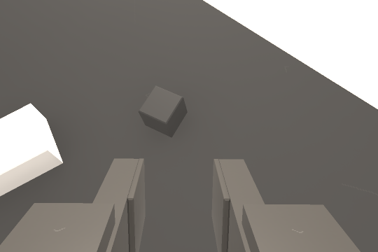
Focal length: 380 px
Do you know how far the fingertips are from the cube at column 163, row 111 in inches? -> 4.3
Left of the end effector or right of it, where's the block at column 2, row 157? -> left
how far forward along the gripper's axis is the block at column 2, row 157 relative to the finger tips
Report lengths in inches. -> 4.0
